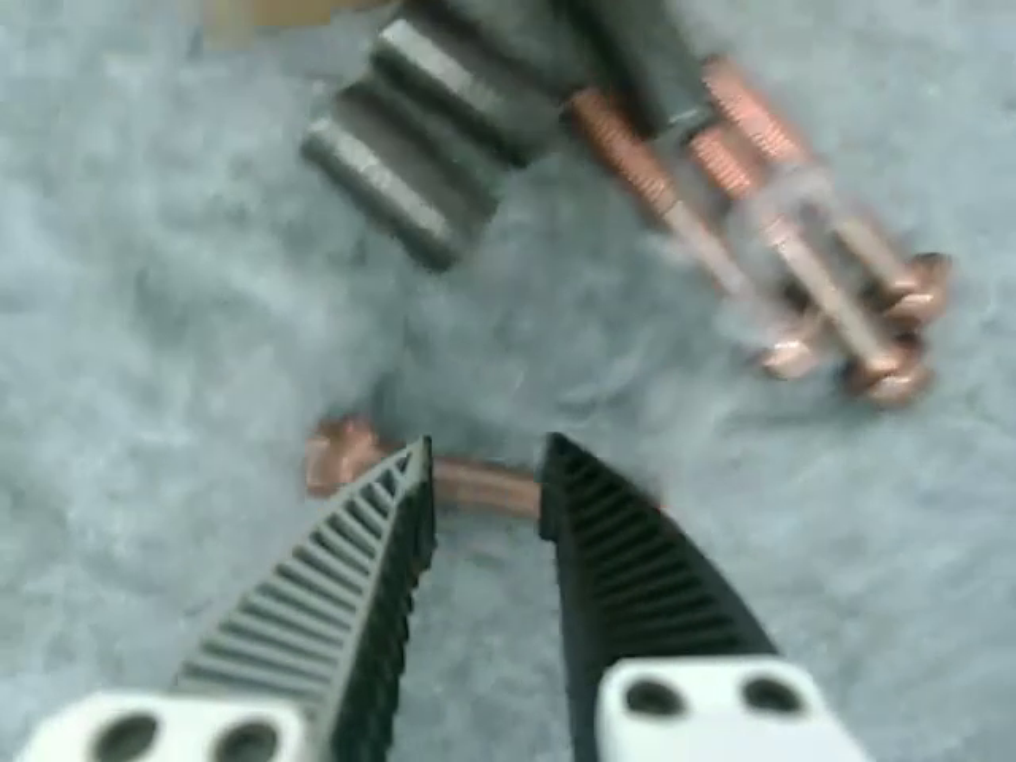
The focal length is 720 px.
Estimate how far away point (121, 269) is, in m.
0.126
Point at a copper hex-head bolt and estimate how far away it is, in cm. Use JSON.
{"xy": [912, 284], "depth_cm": 14.9}
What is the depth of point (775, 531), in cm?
15.2
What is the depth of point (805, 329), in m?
0.147
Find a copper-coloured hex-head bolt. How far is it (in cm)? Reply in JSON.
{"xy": [791, 357], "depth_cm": 14.5}
